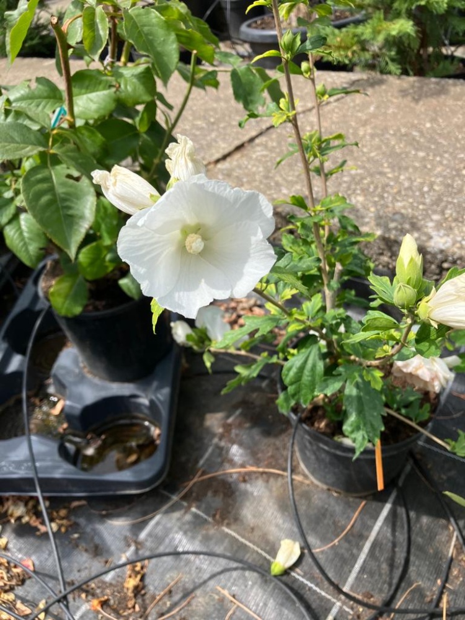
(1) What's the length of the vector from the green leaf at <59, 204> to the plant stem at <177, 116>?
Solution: It comes to 19.2 cm.
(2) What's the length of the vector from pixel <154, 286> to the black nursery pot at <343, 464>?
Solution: It comes to 39.1 cm.
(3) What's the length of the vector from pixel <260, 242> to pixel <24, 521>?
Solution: It comes to 54.5 cm.
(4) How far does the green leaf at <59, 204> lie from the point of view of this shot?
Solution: 74.6 cm, roughly.
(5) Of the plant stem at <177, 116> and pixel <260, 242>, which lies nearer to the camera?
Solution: Pixel <260, 242> is closer to the camera.
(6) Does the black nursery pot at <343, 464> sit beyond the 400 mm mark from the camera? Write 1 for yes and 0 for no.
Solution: 1
